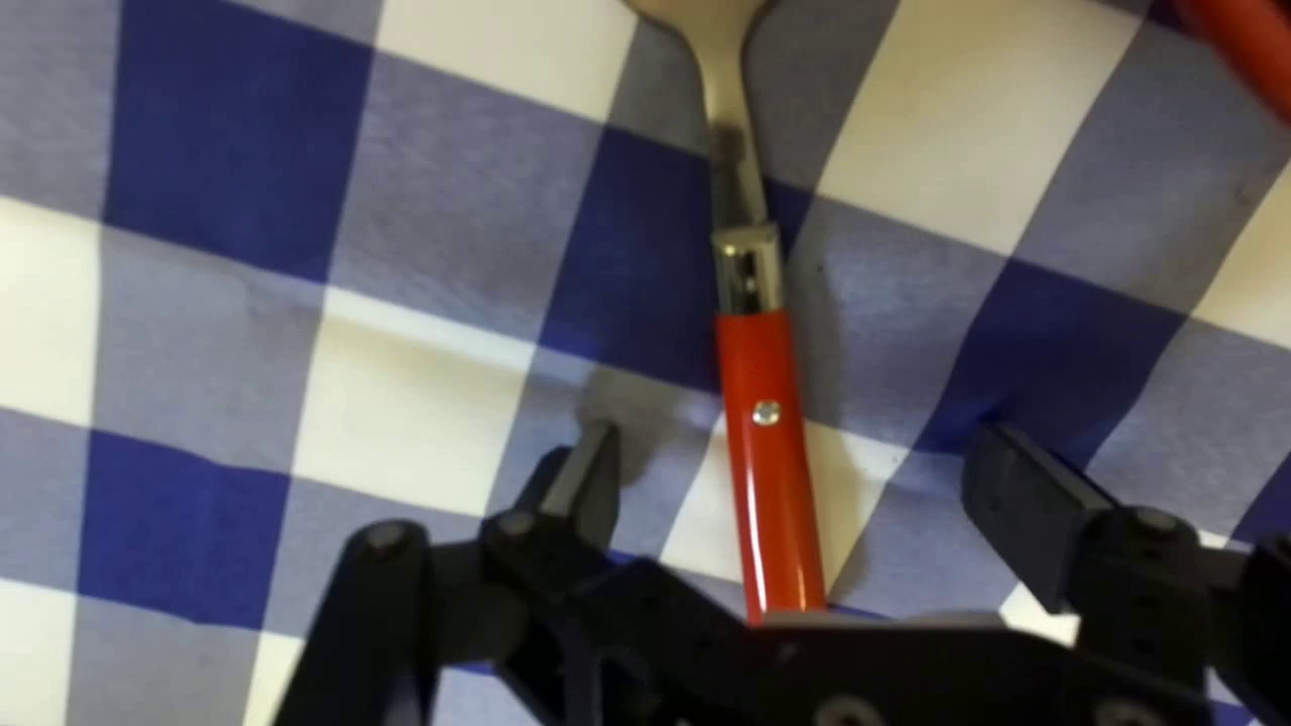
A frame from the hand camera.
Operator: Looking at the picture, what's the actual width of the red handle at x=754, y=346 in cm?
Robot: approximately 1.5 centimetres
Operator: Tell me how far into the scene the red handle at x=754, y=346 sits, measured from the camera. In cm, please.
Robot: approximately 14.4 centimetres
